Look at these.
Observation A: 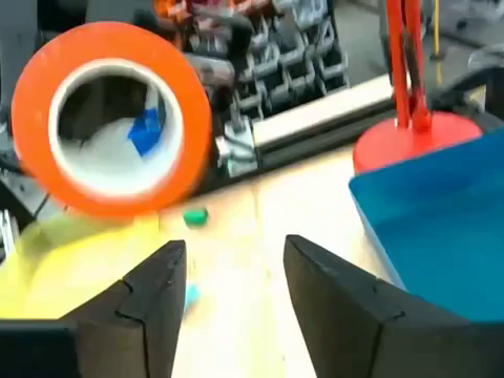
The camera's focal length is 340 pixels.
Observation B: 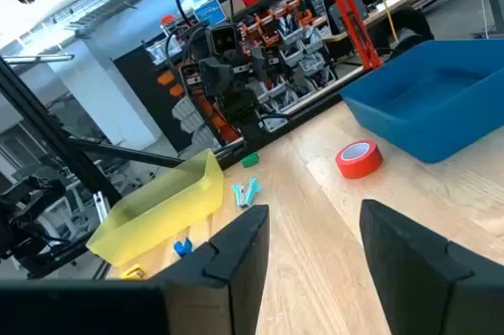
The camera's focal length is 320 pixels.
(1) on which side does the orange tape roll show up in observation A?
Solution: Left.
